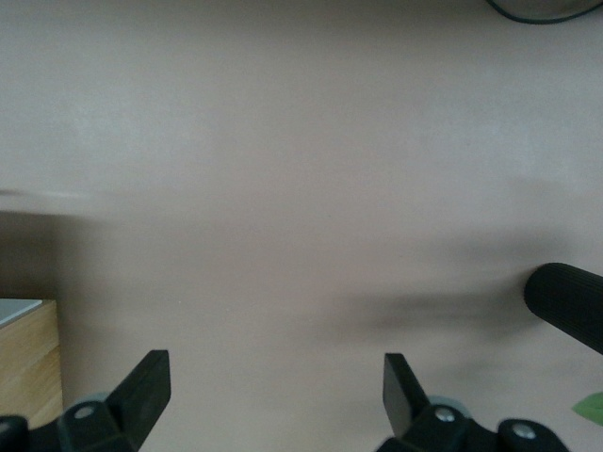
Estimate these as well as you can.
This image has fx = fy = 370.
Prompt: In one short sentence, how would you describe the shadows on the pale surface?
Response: The shadows are soft and blurry-edged.

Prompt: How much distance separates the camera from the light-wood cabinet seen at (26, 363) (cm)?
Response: 51.0

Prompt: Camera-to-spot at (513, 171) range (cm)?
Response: 55.8

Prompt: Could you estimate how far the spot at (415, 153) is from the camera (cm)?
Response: 55.0

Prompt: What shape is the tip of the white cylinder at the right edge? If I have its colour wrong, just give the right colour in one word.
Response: Black

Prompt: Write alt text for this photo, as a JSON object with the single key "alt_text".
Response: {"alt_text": "View past two dark gripper fingers toward a plain pale surface, with a wooden object at the left edge and a dark rounded rod and a bit of green leaf at the right."}

